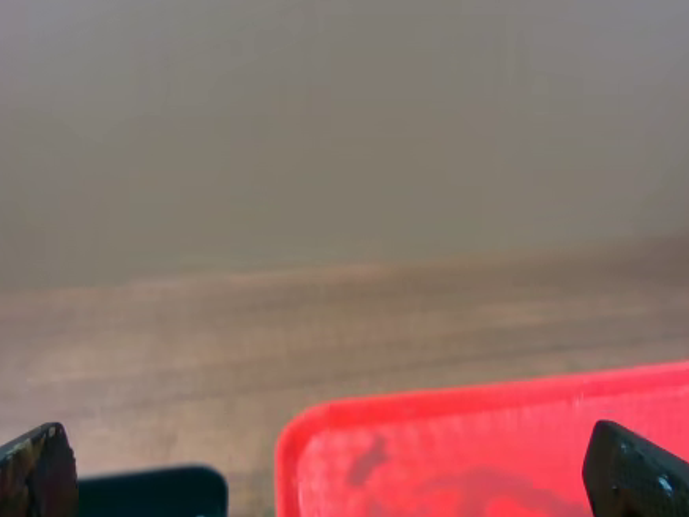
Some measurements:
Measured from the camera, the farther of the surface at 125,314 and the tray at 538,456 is the surface at 125,314.
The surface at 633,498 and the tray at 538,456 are 29 cm apart.
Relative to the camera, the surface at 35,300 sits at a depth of 58 cm.
